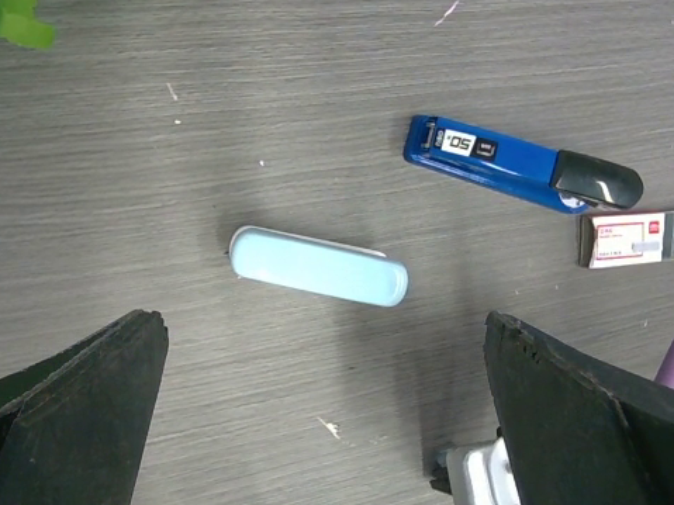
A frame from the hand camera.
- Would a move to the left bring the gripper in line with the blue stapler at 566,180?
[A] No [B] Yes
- A
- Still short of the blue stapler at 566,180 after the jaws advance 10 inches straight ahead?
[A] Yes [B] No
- B
